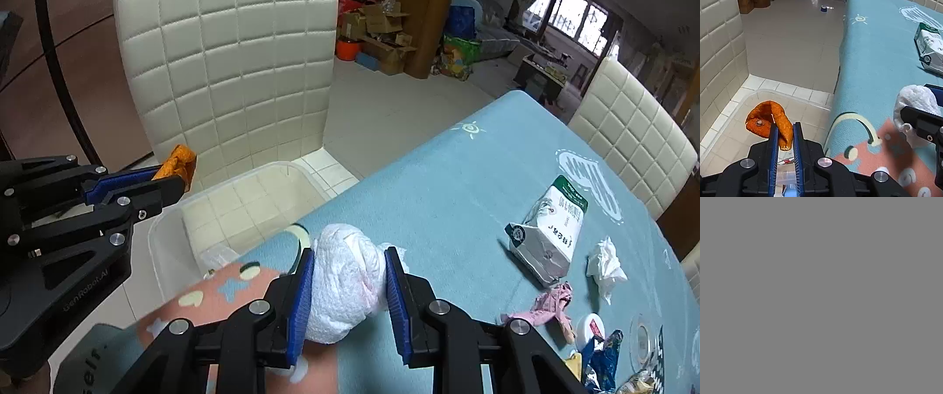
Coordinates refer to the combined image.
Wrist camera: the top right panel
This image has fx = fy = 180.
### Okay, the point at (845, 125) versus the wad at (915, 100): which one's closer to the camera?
the wad at (915, 100)

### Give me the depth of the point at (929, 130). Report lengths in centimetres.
11.3cm

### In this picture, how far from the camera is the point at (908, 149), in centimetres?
17.4cm

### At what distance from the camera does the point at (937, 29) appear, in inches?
15.8in

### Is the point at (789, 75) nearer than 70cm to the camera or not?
no

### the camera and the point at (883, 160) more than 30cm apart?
no

